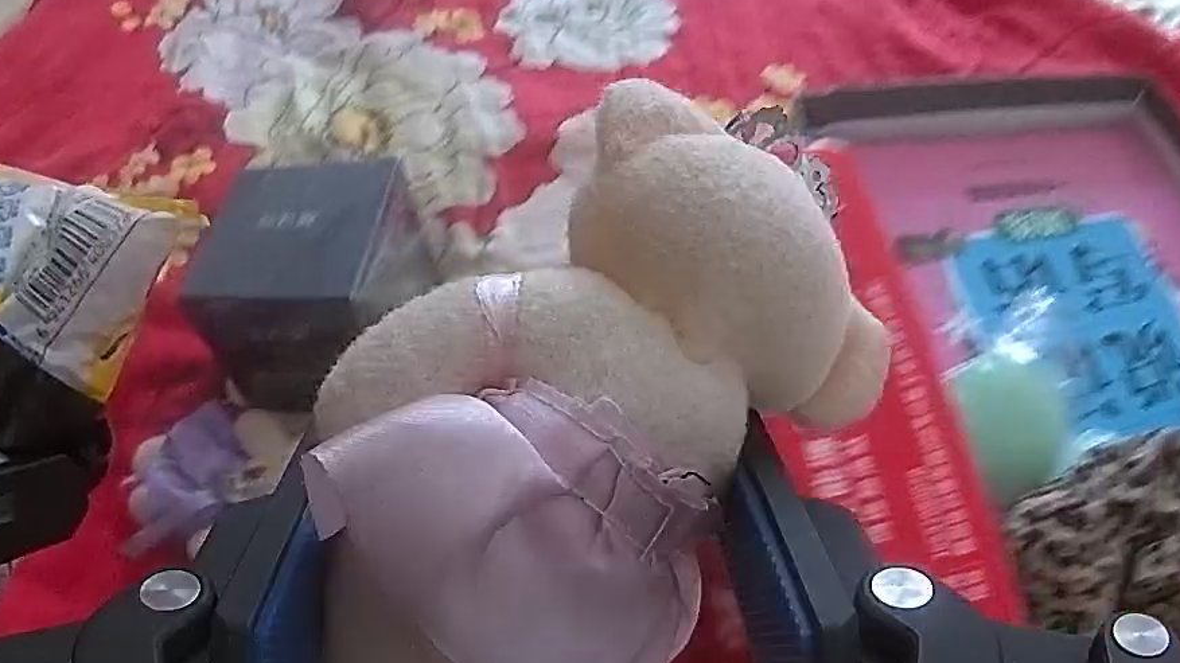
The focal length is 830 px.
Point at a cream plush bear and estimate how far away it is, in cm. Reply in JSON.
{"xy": [511, 558], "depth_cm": 8.8}
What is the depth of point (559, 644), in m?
0.09
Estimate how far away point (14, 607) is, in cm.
24.6
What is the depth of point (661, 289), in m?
0.11
